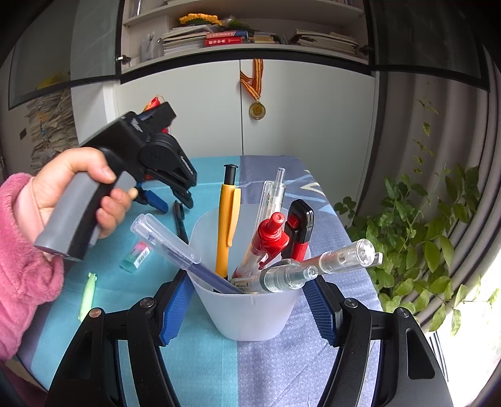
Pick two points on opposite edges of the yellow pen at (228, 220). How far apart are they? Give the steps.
True size ≈ 1.2 cm
Edges: (218, 219), (237, 221)
Size in pixels = √((237 − 218)² + (221 − 219)²) = 19 px
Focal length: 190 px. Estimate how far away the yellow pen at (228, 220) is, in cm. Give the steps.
Distance from the camera = focal length × true size ÷ size in pixels = 190 × 1.2 ÷ 19 = 12.0 cm
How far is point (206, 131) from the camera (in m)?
0.660
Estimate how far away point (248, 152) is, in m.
0.706
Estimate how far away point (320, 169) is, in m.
0.733
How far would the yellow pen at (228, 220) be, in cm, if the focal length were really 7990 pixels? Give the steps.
Distance from the camera = focal length × true size ÷ size in pixels = 7990 × 1.2 ÷ 19 = 504.6 cm
